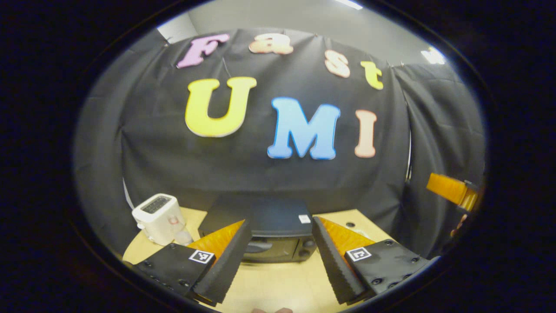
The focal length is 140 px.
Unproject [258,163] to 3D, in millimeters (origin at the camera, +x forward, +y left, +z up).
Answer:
(657, 98, -15)

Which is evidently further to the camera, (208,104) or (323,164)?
(323,164)

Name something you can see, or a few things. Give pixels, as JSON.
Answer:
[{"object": "pale wooden table", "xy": [278, 282]}, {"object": "electric oven", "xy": [278, 230]}, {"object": "white toaster", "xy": [158, 217]}]

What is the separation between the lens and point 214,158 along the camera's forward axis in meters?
0.62

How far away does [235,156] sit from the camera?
24.86 inches

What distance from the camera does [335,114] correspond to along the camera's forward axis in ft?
2.15

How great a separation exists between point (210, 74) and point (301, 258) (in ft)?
3.17

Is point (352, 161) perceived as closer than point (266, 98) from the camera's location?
No

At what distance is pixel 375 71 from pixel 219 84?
3.421 feet

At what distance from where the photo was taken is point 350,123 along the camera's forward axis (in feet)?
2.25

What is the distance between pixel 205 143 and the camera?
1.942ft

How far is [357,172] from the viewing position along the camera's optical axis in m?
0.76

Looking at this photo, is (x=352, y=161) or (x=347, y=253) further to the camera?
(x=352, y=161)

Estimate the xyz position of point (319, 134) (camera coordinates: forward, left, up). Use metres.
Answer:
(0.674, -0.204, 0.146)

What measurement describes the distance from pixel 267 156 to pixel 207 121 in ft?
1.14

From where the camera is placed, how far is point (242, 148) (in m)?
0.63

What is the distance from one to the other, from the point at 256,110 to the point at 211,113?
22.2 cm

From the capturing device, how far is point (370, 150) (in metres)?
0.74
